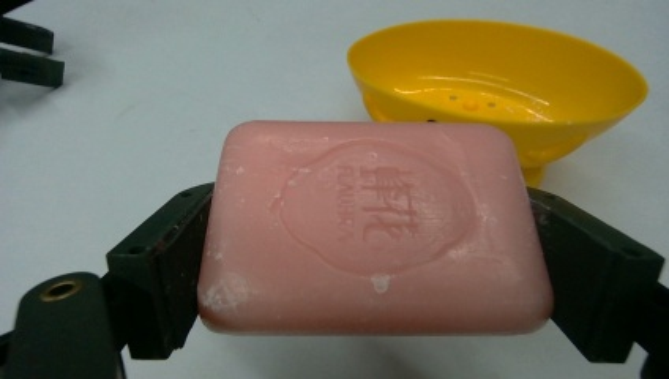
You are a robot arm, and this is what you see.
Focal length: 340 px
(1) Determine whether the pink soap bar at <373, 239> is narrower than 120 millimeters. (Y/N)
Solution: Y
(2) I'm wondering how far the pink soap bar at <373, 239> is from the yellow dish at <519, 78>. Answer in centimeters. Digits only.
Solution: 15.5
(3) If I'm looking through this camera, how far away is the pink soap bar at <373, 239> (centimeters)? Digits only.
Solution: 7.2
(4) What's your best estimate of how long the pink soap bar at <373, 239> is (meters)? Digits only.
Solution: 0.072
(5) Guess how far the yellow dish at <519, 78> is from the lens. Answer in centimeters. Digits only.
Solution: 17.9
